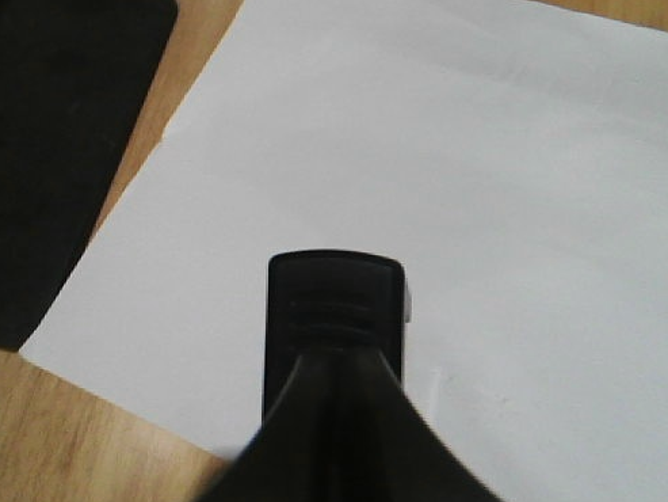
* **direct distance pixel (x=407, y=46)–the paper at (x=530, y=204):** 3.6 inches
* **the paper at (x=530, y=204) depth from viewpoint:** 9.6 inches
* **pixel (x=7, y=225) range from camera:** 11.0 inches
